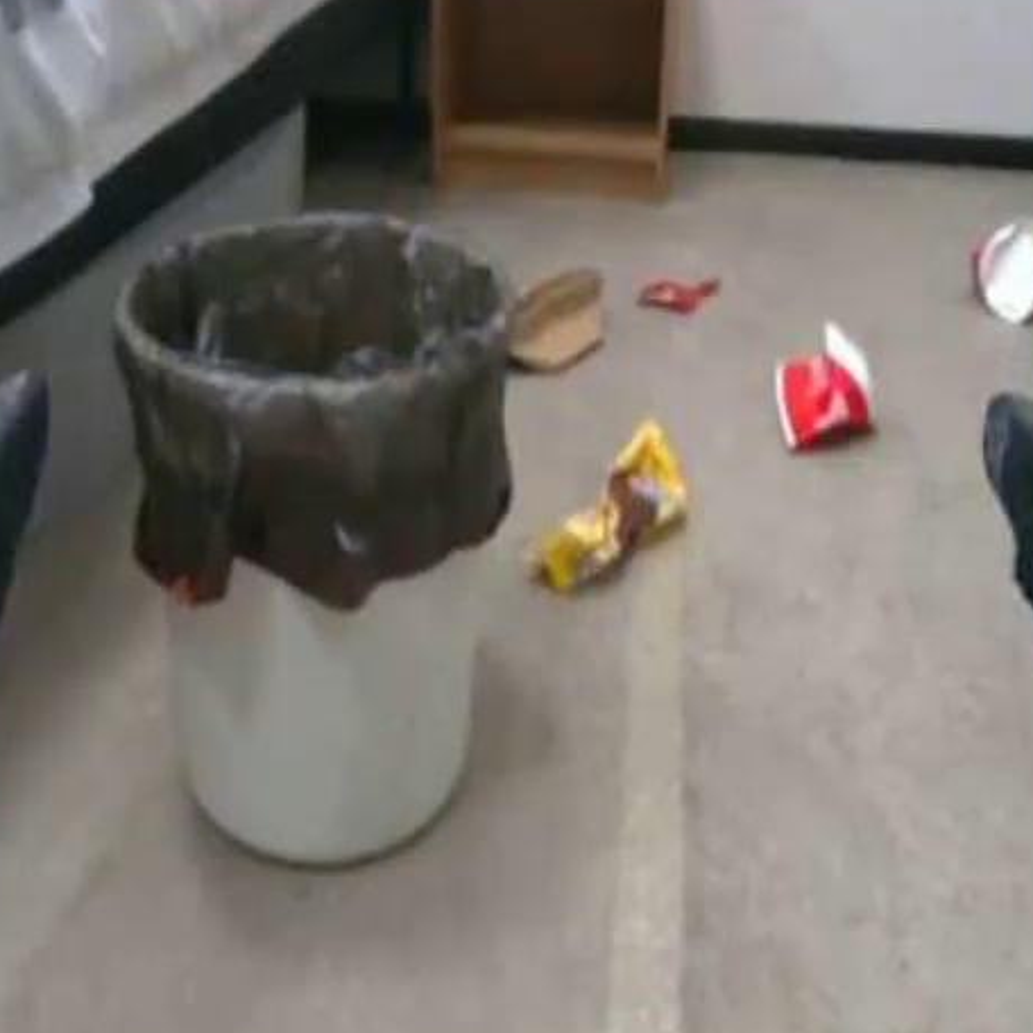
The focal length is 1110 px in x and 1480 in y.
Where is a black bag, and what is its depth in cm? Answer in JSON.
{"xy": [238, 327], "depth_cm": 77.6}
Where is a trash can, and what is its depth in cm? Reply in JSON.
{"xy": [313, 644], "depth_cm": 61.5}
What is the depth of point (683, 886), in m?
0.667
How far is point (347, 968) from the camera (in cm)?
61.7
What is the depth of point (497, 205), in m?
1.741
